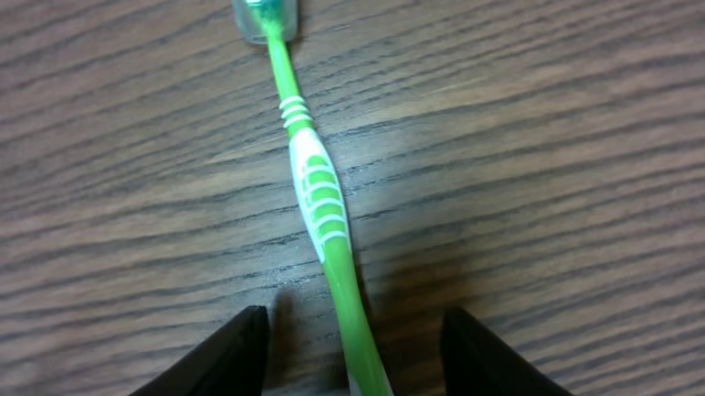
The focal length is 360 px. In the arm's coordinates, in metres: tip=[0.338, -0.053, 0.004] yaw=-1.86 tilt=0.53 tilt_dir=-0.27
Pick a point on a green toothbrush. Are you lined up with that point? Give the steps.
Green toothbrush: at (324, 204)
Going straight down, the gripper lands at: (348, 325)
Gap right in the picture ≈ -0.007 m
Gap up in the picture ≈ 0.032 m
Picture right, in the arm's axes = (cos(yaw), sin(yaw)) = (cos(-1.86), sin(-1.86)) = (-0.285, -0.958)
Picture up, in the arm's axes = (-sin(yaw), cos(yaw)) = (0.958, -0.285)
Move = gap right × picture right + gap up × picture up = -0.007 × (-0.285, -0.958) + 0.032 × (0.958, -0.285) = (0.033, -0.002) m
Target = tip + move = (0.338, -0.053) + (0.033, -0.002) = (0.371, -0.055) m
Distance to move = √(0.033² + (-0.002)²) = 0.033 m
Lined up (within 0.02 m)? 0.033 ≥ 0.02, so no
